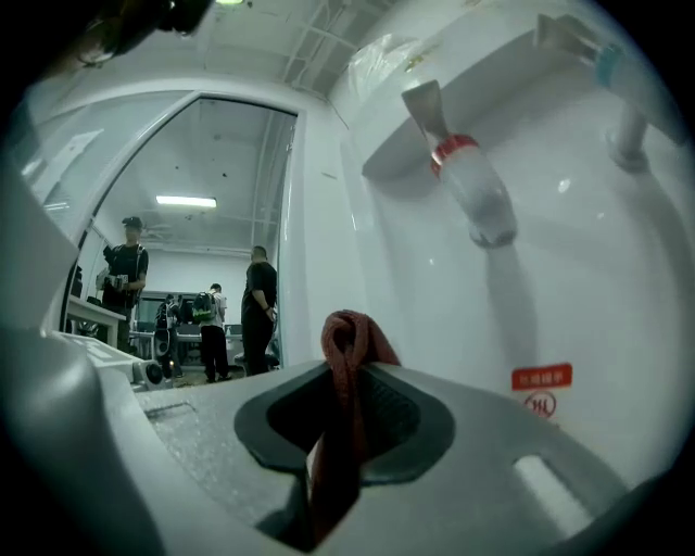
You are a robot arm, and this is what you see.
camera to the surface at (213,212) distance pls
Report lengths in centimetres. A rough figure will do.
290
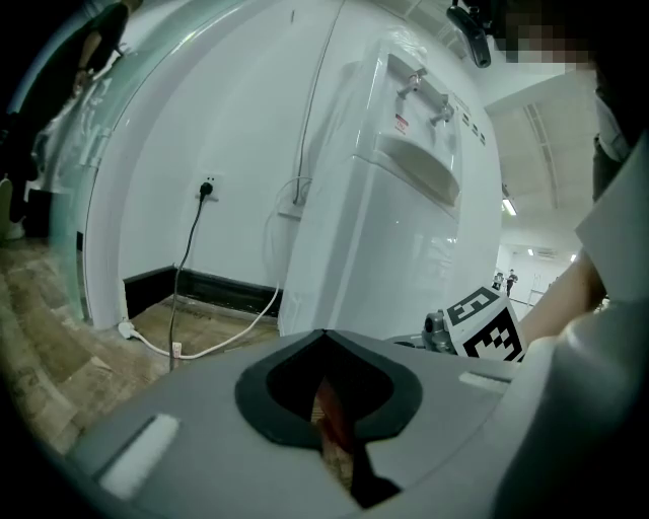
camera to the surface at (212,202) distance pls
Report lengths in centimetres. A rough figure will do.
40
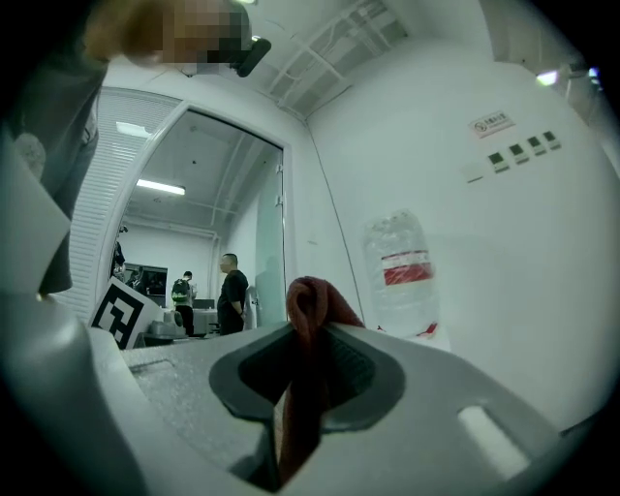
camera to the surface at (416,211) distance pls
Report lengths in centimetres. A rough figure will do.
59
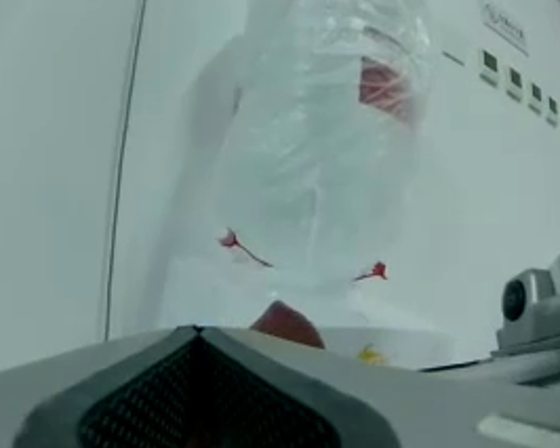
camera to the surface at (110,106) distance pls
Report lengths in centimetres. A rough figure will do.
43
